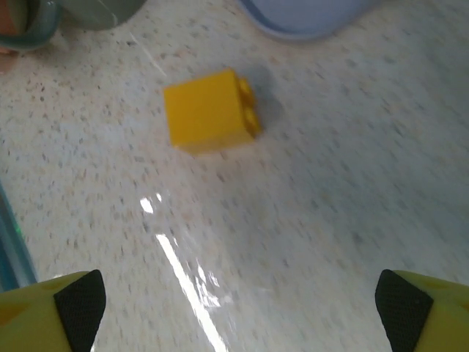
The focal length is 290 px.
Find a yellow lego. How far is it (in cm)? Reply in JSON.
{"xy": [210, 114], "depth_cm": 13.9}
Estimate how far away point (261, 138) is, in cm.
16.5
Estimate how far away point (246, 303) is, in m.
0.16
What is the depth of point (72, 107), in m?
0.20
